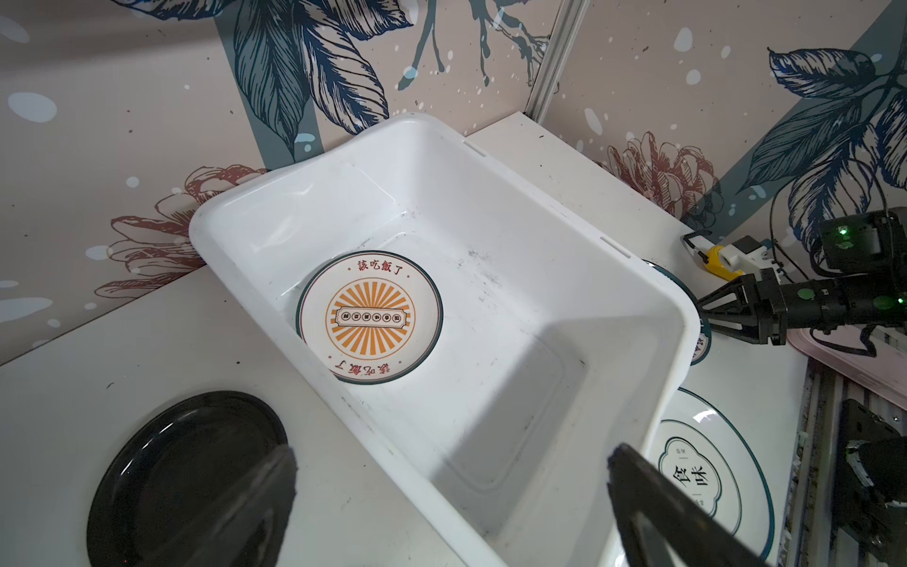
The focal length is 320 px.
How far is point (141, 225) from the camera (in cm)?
35.6
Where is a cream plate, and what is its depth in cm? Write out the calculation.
Pixel: (370, 313)
Edges: (326, 265), (418, 364)
Size in the image = sqrt((418 - 326)**2 + (364 - 265)**2) = 135 px
Actual size ~ 17.5 cm
Distance = focal length * actual size / size in the image = 320 * 17.5 / 135 = 41.5 cm
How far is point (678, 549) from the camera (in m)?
0.068
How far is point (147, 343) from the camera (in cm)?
35.8
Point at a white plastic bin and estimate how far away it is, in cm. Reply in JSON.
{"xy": [552, 371], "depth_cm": 42.2}
